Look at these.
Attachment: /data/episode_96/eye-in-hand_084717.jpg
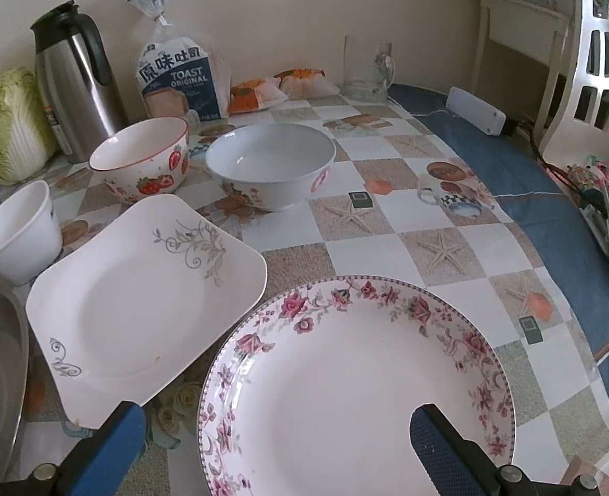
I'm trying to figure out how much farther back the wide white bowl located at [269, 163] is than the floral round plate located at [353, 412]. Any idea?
14.1 centimetres
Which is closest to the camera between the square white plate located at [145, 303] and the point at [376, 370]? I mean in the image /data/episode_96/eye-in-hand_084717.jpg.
The point at [376, 370]
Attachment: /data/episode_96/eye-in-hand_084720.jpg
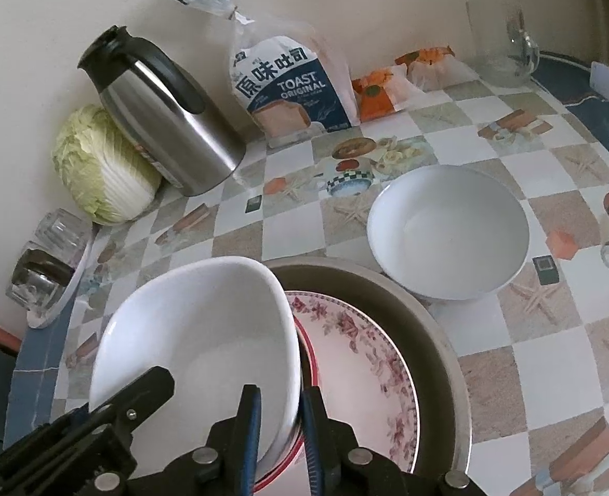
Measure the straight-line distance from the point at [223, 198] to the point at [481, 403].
37.4 centimetres
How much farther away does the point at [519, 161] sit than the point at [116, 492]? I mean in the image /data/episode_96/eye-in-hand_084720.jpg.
22.0 centimetres
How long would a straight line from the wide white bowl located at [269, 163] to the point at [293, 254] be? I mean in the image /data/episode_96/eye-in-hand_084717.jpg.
10.5 centimetres
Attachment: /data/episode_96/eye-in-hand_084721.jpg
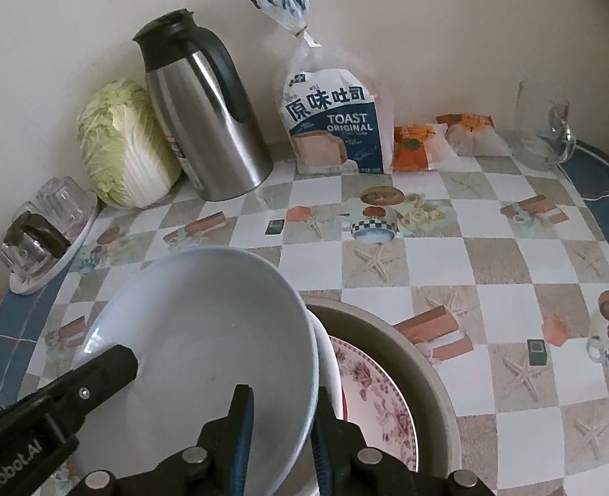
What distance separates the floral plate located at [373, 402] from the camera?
19.0 centimetres
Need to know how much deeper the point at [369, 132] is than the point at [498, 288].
9.6 centimetres
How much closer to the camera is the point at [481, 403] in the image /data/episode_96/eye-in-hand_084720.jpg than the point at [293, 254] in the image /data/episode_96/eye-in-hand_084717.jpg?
8.9 centimetres
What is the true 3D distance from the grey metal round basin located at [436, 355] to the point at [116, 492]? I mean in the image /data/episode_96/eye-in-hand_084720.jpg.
15.6 centimetres
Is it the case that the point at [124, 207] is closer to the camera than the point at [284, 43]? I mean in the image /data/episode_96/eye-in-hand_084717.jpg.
Yes
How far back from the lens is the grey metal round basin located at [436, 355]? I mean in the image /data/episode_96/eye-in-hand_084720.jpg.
15.3 centimetres
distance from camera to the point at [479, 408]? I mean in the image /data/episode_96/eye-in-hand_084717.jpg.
15.6 centimetres
